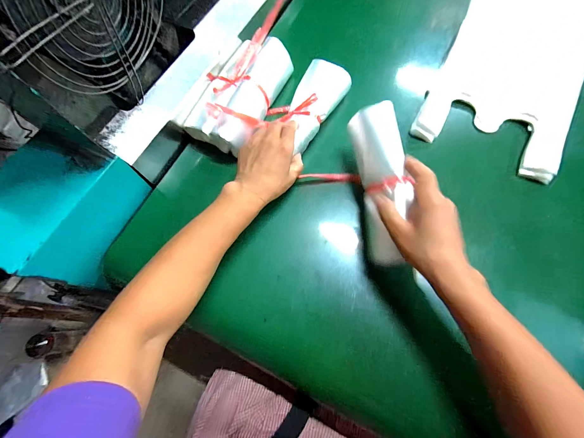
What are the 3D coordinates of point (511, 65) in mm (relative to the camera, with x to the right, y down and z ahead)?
(362, -253, 415)

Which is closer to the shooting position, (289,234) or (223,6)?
(289,234)

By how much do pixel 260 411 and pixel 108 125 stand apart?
1.528 ft

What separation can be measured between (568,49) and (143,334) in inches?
28.01

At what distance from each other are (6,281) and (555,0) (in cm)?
177.3

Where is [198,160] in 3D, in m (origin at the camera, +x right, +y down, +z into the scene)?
(-0.163, -0.102, 0.441)

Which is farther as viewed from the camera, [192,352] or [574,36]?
[192,352]

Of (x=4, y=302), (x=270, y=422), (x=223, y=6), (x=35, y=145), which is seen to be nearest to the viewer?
(x=35, y=145)

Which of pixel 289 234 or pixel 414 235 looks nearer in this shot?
pixel 414 235

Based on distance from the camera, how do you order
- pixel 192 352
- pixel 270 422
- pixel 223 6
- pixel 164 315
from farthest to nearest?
pixel 192 352, pixel 223 6, pixel 270 422, pixel 164 315

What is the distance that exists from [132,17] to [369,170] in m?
0.32

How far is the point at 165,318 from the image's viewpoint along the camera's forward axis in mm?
248

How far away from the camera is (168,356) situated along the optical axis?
2.682 ft

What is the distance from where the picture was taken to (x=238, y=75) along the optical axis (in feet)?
1.37

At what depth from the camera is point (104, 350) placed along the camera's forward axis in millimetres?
211

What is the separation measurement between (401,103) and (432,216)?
0.27 metres

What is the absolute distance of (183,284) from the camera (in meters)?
0.26

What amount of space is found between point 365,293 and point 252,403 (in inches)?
10.16

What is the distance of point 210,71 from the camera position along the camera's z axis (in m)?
0.42

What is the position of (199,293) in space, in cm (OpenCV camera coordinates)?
(-10.4, 8.4, 28.5)

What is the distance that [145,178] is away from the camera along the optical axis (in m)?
0.38

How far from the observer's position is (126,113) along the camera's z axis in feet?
1.12

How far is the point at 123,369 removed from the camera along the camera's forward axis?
0.688ft
